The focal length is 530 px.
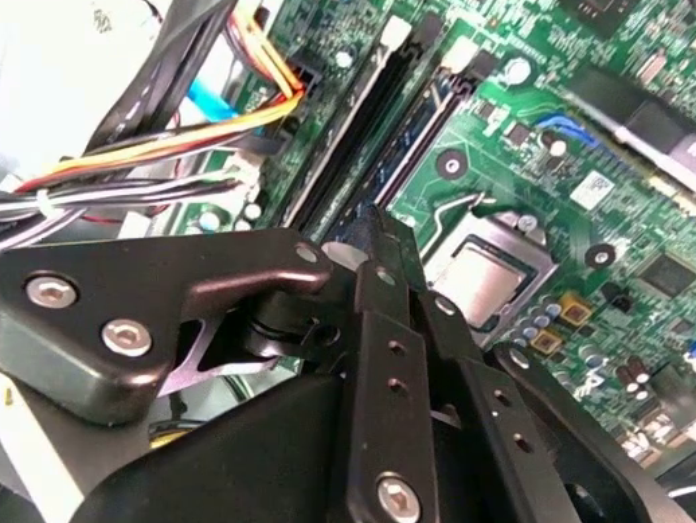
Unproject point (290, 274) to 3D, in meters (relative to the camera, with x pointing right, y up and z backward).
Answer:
(-0.012, -0.003, -0.113)

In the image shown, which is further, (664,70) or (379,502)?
(664,70)

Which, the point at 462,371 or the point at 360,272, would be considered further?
the point at 360,272

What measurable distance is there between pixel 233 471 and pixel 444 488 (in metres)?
0.033

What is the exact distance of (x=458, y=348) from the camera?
0.116 meters

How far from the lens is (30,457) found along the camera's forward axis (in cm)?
6.9

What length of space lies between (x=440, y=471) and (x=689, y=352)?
0.211 m

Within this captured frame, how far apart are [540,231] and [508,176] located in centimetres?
2.7

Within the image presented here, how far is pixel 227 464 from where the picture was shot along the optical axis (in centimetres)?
6.6

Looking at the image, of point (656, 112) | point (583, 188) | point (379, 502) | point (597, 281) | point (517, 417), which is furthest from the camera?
point (597, 281)

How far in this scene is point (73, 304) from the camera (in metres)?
0.075

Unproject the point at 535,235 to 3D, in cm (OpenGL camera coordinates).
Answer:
(7.4, 1.0, -21.2)

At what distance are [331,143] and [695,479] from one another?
0.623 feet

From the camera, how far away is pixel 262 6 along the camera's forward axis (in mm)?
175

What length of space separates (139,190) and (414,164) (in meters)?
0.097

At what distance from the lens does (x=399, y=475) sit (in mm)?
68

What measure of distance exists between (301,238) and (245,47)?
5.7 cm

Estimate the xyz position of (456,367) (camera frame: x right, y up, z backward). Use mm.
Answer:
(21, -21, -104)

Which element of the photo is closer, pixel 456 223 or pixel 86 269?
pixel 86 269

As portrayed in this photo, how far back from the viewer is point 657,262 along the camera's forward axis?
217mm

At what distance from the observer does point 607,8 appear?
17.2 cm

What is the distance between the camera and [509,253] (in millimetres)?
213

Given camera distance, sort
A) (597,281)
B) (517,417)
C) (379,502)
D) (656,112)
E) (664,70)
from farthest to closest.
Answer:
(597,281), (664,70), (656,112), (517,417), (379,502)
